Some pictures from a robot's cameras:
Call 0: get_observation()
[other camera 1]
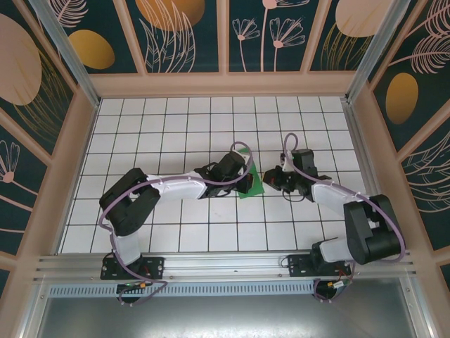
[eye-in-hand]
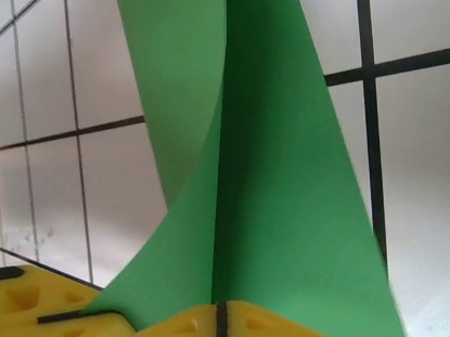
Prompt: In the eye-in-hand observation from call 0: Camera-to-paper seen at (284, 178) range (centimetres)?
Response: 14.9

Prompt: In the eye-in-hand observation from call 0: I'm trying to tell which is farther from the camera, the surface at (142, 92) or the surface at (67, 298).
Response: surface at (142, 92)

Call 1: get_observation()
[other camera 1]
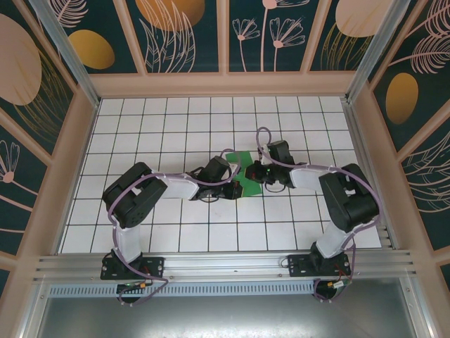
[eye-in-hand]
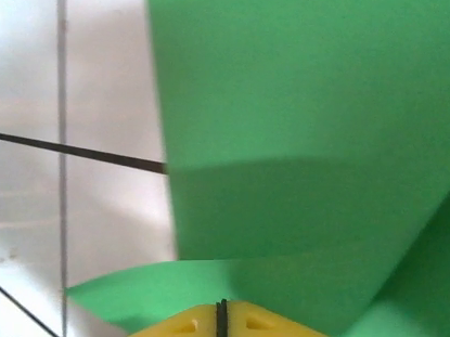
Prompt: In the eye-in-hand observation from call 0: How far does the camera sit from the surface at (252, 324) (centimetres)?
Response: 8.0

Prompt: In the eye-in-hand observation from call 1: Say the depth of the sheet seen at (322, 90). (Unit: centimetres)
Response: 10.7

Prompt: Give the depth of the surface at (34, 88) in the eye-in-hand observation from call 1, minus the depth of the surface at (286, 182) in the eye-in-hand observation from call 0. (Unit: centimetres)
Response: 7.0

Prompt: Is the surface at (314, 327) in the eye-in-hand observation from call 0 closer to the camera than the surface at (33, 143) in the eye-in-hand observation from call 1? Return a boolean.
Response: true

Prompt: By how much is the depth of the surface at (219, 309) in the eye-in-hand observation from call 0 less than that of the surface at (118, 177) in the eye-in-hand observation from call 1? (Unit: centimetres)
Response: 8.6

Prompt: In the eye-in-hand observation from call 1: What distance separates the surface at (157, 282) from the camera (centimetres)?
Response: 15.3

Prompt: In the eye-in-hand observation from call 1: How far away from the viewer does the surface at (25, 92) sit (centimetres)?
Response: 22.5

